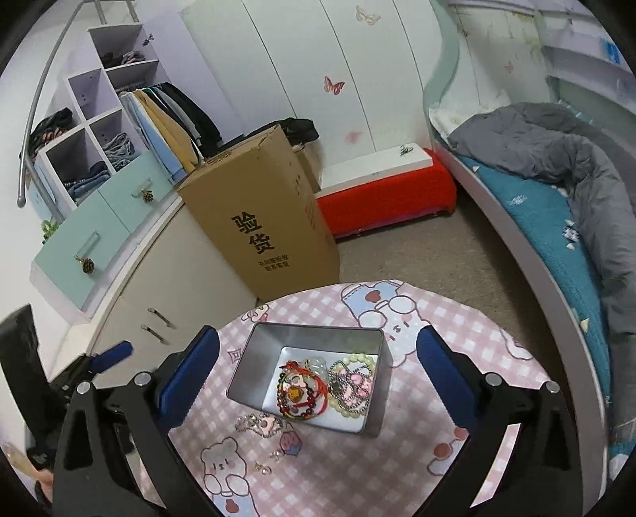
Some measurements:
Relative to the camera, the spot at pixel (231, 129) sits at a depth of 1250 mm.
Looking through the camera, the spot at pixel (209, 100) is about 1114 mm away.
The spot at pixel (431, 100) appears at a camera distance of 1108 mm.
Measured in 3D, the distance from the spot at pixel (259, 443) to the spot at pixel (231, 129) is 1493 mm.
The spot at pixel (259, 443) sits 217 mm from the camera.
The spot at pixel (157, 133) lies at roughly 834 mm from the camera.
The spot at pixel (170, 105) lies at roughly 918 mm from the camera.
